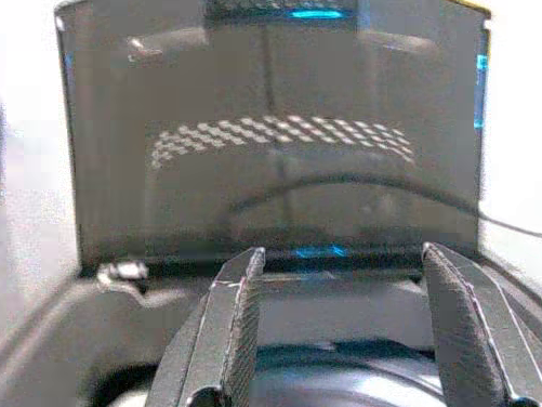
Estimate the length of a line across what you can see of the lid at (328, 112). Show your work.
Physical size: about 40.8 cm
Endpoints: (69, 121), (480, 107)
Size in the image = sqrt((480 - 69)^2 + (121 - 107)^2) = 411 px
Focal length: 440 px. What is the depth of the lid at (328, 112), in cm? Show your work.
Distance = focal length * physical size / size in the image = 440 * 40.8 / 411 = 43.7 cm
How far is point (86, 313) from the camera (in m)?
0.379
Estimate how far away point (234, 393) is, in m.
0.072
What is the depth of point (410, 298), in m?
0.416
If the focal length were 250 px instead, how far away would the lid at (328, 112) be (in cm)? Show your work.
Distance = focal length * physical size / size in the image = 250 * 40.8 / 411 = 24.8 cm
